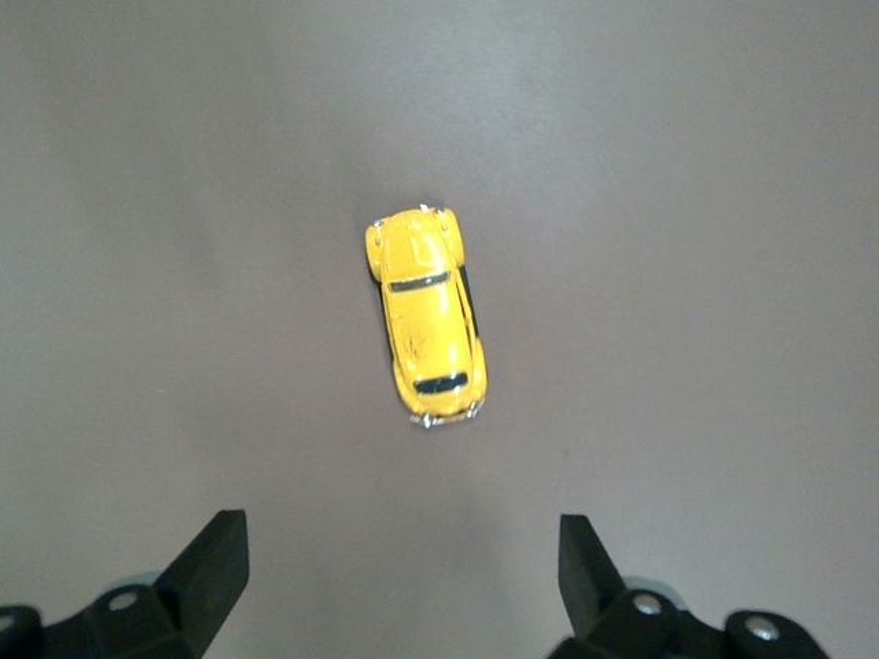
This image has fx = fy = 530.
Question: Need the yellow beetle car located at [414, 246]'s length.
A) 2.7 in
B) 4.2 in
C) 1.7 in
Answer: B

Question: Does the yellow beetle car located at [414, 246] measure less than 0.7 in from side to side?
A) Yes
B) No
Answer: B

Question: What's the distance to the yellow beetle car located at [414, 246] from the camera position?
A) 9.7 in
B) 17.8 in
Answer: A

